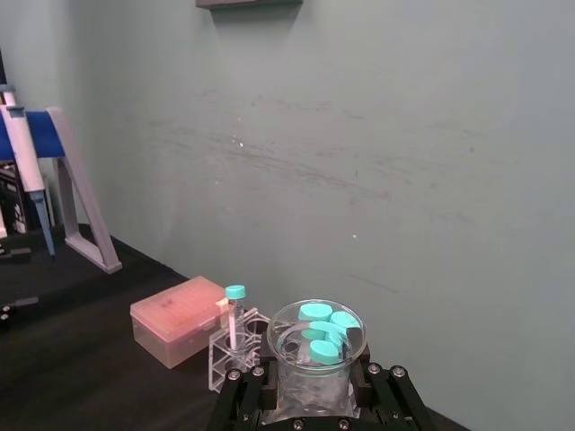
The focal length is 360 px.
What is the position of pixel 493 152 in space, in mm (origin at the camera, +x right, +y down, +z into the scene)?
(321, -100, 546)

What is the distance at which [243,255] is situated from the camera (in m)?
0.949

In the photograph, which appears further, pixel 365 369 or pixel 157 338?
pixel 157 338

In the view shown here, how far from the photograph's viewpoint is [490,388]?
64.2 cm

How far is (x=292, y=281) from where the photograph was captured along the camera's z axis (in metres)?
0.866

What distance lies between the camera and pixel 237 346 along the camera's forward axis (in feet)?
1.306

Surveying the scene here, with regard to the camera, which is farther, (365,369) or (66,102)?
(66,102)

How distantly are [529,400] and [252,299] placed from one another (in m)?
0.640

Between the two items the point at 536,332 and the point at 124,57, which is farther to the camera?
the point at 124,57

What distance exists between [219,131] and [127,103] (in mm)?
412

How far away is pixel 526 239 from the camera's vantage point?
54.9cm

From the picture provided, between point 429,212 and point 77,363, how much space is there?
0.581 m

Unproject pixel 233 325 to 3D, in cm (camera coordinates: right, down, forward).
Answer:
(-6.0, 12.2, 39.5)

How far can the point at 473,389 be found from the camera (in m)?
0.662

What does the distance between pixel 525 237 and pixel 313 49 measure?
49.8 centimetres

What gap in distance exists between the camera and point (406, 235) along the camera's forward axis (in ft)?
2.176

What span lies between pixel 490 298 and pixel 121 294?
618 mm

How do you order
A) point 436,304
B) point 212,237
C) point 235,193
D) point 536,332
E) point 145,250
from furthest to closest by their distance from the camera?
point 145,250
point 212,237
point 235,193
point 436,304
point 536,332

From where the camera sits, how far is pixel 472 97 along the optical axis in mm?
544

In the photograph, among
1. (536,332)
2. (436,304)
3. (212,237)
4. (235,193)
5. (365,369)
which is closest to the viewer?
(365,369)

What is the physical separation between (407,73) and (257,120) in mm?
345

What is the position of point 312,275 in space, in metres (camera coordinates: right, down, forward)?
(0.059, 0.137, 0.824)

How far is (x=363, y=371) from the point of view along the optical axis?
13.5 centimetres
